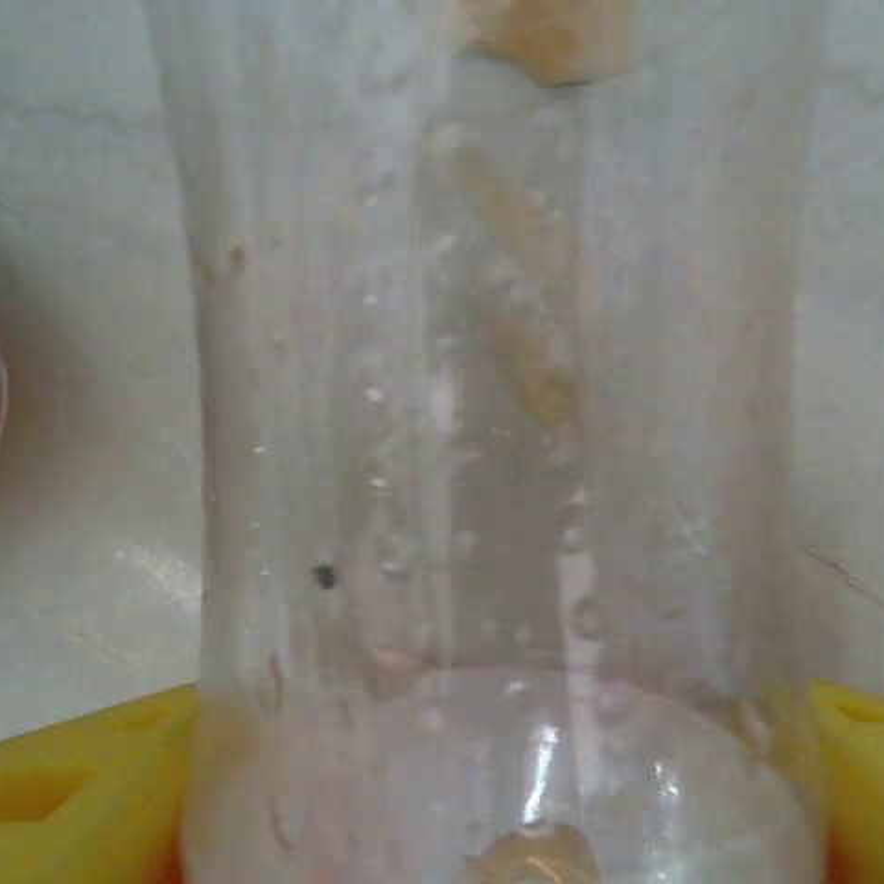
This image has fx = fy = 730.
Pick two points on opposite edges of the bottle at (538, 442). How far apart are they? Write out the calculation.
Actual size ≈ 8.4 cm
Opposite edges: (207, 442), (787, 442)
Apparent size = 787 - 207 = 580 px
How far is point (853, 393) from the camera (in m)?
0.097
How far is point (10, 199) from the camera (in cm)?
10.6
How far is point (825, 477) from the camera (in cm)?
9.9
